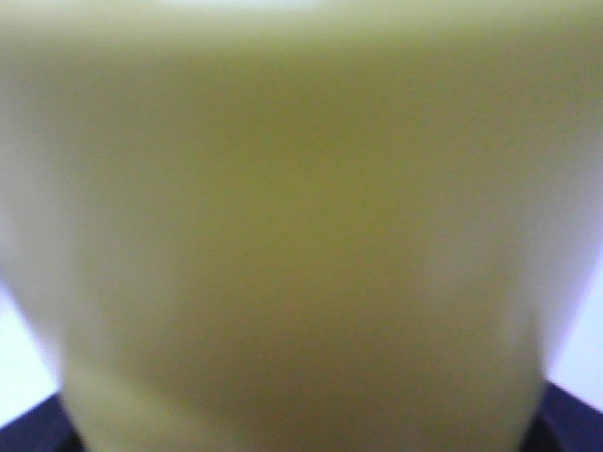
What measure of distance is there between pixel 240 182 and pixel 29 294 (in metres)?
0.052

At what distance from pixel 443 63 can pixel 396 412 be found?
69mm

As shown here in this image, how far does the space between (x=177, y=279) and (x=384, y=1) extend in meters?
0.067

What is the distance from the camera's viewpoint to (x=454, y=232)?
0.100 m

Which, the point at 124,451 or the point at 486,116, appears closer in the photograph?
the point at 124,451

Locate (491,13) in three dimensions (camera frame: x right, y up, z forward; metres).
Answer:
(0.038, 0.042, 0.102)

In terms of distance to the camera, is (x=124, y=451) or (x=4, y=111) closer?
(x=124, y=451)

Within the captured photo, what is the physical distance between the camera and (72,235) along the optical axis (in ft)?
0.305

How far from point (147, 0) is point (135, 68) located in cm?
1.6

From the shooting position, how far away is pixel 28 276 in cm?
10.3

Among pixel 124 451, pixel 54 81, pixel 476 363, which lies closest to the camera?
pixel 124 451

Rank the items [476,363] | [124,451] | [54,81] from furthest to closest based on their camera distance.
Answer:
[476,363], [54,81], [124,451]

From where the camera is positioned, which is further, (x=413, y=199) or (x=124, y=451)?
(x=413, y=199)

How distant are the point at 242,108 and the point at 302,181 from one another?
0.055ft

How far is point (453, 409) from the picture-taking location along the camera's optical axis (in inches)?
2.89

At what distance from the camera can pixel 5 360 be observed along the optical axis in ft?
0.581

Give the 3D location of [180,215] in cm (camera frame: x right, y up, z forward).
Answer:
(-2.1, 0.2, 9.0)

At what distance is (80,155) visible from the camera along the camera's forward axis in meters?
0.088

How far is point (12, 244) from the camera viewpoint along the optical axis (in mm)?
102

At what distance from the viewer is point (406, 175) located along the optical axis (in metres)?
0.095

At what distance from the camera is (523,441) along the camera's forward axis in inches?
2.67

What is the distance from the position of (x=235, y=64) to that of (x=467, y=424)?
0.068 m

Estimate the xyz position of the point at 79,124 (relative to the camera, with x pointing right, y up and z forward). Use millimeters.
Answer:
(-39, 18, 88)
